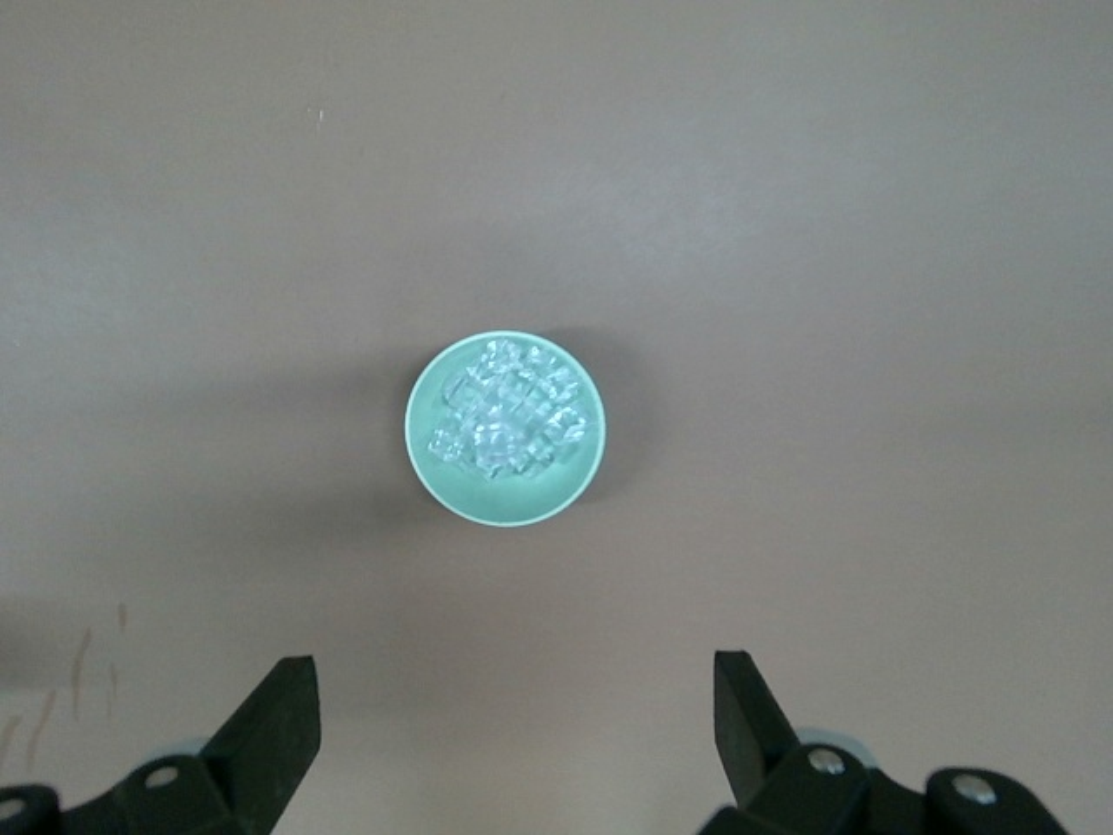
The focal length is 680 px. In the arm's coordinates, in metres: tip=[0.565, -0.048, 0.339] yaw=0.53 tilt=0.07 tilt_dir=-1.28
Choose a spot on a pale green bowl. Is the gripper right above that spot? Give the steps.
Pale green bowl: pixel (508, 503)
Spot straight below the gripper: (548, 420)
Offset right in the picture ≈ -0.029 m
Offset up in the picture ≈ -0.059 m
Picture right, in the arm's axes = (cos(yaw), sin(yaw)) = (cos(0.53), sin(0.53)) = (0.863, 0.506)
Picture up, in the arm's axes = (-sin(yaw), cos(yaw)) = (-0.506, 0.863)
Move = offset right × picture right + offset up × picture up = -0.029 × (0.863, 0.506) + (-0.059) × (-0.506, 0.863) = (0.005, -0.066) m
New position = tip + move = (0.565, -0.048) + (0.005, -0.066) = (0.570, -0.114) m
Length of the move = √(0.005² + (-0.066)²) = 0.066 m
Lined up (within 0.02 m)? 0.066 ≥ 0.02, so no
